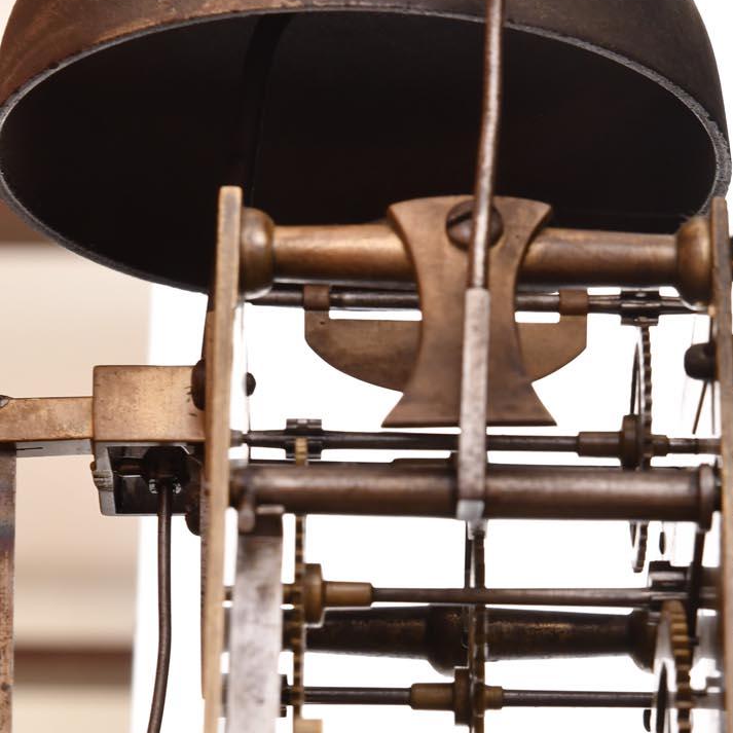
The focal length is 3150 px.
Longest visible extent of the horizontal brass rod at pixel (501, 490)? 0.061 m.
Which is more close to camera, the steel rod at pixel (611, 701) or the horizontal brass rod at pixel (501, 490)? The horizontal brass rod.
